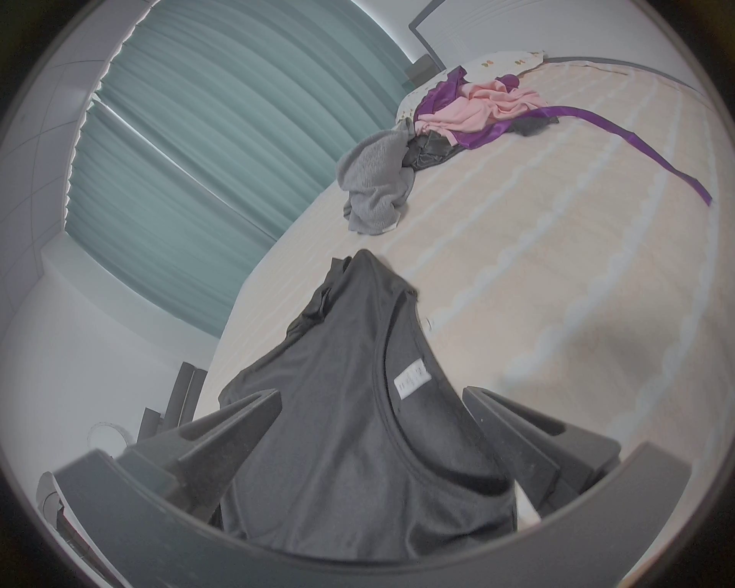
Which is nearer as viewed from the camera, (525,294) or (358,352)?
(525,294)

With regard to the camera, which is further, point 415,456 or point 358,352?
point 358,352

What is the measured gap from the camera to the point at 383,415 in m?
0.154

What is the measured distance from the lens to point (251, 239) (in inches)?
59.07

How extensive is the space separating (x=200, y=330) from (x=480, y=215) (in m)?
2.862

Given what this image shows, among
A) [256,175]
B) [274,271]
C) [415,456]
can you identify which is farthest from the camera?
[256,175]

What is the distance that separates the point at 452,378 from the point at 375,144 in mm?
394

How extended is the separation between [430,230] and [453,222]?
0.104ft

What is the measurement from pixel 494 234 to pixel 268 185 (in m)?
1.572

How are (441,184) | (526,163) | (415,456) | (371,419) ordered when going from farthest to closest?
(441,184)
(526,163)
(371,419)
(415,456)

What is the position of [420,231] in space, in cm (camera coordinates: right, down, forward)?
(7.3, -8.6, 25.7)

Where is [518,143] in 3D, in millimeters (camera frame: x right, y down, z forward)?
(232, -231, 210)

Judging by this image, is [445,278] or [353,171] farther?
[353,171]

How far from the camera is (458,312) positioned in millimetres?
163

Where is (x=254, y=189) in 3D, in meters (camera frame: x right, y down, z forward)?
(-0.838, -0.784, 1.256)

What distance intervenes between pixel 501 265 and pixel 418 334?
98mm

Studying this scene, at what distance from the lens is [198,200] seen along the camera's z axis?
1.175 metres

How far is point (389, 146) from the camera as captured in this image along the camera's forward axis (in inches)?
12.53

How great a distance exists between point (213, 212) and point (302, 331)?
5.392ft

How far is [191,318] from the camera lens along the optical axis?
188.3 cm

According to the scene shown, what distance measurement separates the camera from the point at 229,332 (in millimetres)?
820

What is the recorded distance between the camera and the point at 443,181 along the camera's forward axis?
287 mm

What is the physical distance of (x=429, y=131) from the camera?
0.332 m
